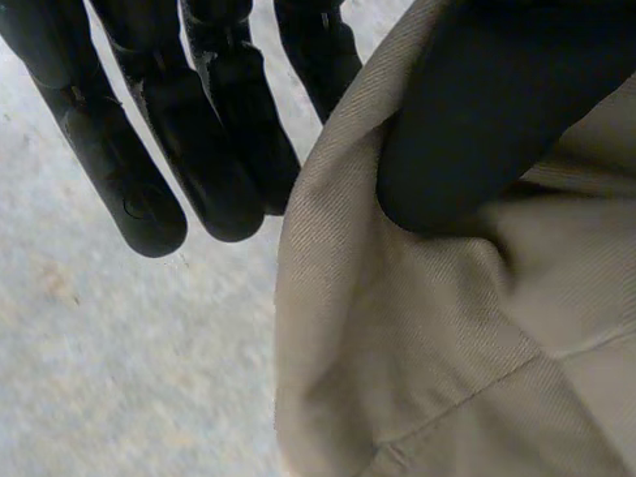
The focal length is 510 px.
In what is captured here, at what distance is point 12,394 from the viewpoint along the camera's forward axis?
0.508 m

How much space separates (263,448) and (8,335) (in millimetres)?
297

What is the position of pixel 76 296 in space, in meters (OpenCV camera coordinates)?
(-0.260, 0.063, 0.536)

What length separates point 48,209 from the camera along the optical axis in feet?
1.783

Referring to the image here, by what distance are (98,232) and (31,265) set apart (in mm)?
77

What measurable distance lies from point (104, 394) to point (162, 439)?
7.8cm

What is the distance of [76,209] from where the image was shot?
0.550 metres

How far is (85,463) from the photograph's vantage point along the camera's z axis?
1.683ft

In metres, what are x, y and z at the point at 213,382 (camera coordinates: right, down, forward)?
(-0.115, 0.158, 0.552)

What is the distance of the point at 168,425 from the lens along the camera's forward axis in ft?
1.757

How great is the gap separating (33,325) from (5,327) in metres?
0.027

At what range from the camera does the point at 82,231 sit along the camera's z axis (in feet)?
1.796

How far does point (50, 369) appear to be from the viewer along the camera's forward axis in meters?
0.519

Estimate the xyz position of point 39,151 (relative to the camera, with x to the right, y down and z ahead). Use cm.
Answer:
(-30.8, -9.6, 55.1)

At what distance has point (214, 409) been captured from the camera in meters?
0.548

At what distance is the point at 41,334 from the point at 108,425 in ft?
0.395

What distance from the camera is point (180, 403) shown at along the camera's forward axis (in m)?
0.542

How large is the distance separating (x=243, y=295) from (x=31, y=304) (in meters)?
0.225
